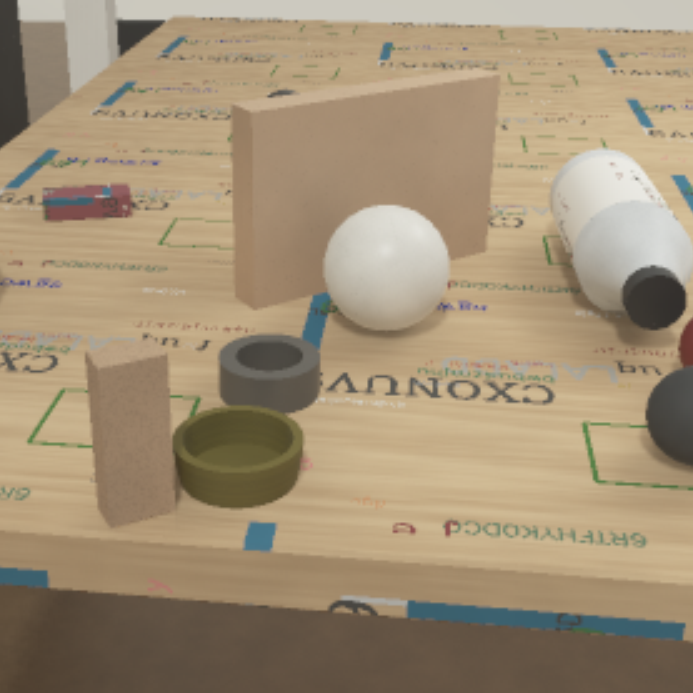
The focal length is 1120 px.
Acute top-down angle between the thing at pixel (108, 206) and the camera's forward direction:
76 degrees
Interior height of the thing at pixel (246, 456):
1.6 cm
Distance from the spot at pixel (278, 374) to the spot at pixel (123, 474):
10.9 cm
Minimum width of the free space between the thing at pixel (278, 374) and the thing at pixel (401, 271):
4.1 cm
